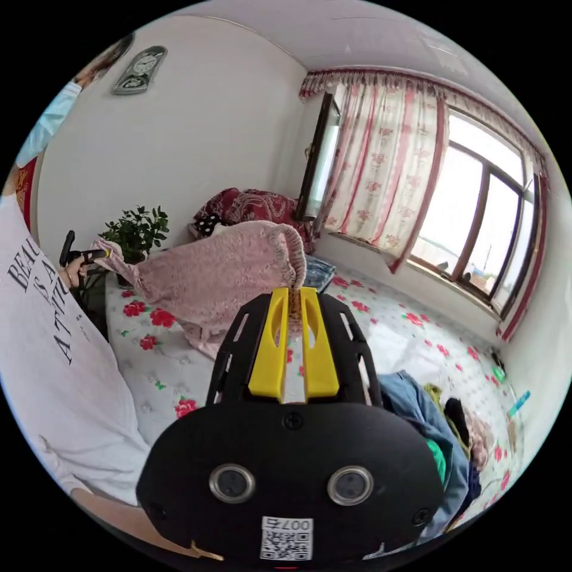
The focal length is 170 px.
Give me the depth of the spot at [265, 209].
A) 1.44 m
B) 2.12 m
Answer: A
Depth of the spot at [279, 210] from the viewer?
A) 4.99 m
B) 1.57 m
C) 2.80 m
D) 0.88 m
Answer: B
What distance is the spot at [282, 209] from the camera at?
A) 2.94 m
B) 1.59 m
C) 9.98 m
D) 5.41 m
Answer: B
